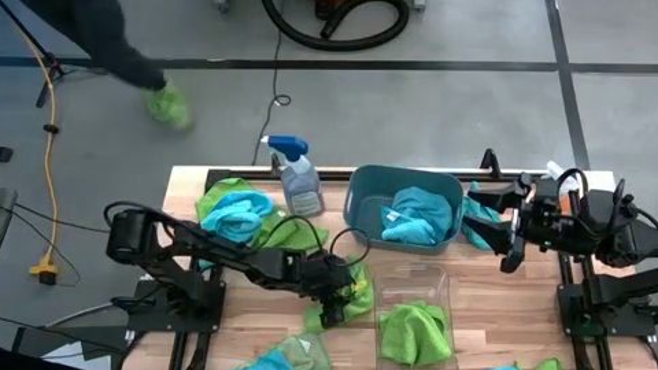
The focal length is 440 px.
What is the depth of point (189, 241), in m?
0.70
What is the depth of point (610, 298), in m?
0.88
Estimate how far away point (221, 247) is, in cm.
74.3
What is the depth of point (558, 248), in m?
0.68
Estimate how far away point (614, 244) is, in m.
0.64
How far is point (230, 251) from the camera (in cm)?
75.9
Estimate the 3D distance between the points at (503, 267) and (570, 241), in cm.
11.6
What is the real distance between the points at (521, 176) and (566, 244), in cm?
13.3
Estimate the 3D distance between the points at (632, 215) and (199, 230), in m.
0.66
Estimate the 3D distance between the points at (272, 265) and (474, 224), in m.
0.39
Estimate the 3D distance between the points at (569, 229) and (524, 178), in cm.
11.0
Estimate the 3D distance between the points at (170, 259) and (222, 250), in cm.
8.2
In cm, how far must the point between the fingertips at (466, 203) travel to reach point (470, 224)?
3.8
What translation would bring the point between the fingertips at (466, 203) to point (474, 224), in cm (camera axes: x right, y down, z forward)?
0.8, 3.4, -2.3
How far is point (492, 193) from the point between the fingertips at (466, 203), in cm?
4.8
